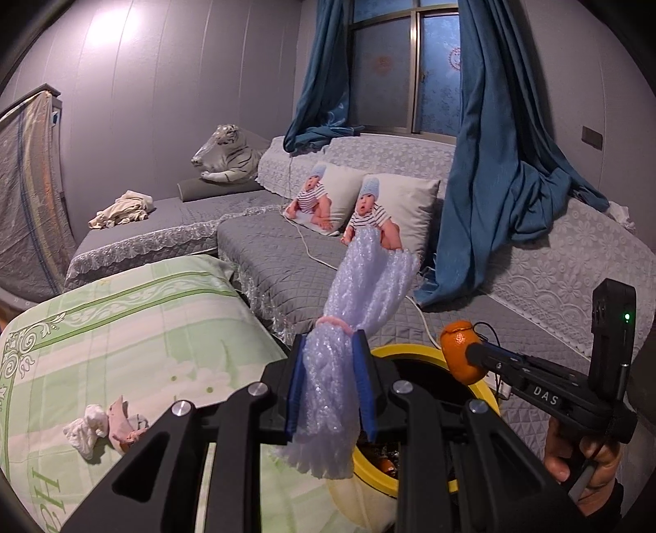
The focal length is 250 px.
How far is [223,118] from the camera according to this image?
1.757m

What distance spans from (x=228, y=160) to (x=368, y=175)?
4.350 feet

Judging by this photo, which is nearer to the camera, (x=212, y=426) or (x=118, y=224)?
(x=212, y=426)

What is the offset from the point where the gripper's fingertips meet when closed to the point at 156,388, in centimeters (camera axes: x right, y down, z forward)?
(-24.2, 11.9, 13.9)

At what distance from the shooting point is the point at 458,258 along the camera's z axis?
2.563 feet

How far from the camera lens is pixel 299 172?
5.303 ft

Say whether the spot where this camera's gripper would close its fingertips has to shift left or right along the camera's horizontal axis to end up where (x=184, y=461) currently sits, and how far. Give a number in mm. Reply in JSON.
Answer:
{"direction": "left", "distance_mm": 38}

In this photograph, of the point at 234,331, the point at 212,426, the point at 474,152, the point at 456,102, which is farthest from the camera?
the point at 456,102

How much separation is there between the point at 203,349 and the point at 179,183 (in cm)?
191.9

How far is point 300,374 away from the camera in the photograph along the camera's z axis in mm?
92

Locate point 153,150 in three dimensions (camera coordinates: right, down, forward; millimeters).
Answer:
(-1442, -1063, 1507)

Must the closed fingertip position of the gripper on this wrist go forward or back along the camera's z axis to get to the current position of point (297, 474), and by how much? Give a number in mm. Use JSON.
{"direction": "forward", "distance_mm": 76}

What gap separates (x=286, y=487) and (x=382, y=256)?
24.2 cm

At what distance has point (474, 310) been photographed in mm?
726

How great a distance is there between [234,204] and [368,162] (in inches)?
36.53

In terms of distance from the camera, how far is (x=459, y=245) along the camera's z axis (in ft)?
2.615

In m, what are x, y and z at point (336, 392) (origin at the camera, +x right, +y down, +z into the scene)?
(0.003, 0.045, 0.093)

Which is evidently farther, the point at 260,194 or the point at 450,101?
the point at 260,194

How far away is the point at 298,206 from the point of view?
1274 millimetres

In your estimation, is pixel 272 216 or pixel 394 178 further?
pixel 272 216

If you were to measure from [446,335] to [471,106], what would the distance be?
102.7cm

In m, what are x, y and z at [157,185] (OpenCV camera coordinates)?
(-1.448, -0.788, 1.670)

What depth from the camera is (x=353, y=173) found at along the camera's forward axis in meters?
1.180

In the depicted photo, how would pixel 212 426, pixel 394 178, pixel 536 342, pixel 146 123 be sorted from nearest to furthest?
pixel 212 426 → pixel 536 342 → pixel 394 178 → pixel 146 123

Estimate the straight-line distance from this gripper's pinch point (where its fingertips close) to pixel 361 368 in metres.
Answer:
0.040

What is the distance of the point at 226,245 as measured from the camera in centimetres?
114.5

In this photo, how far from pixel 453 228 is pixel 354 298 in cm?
83.0
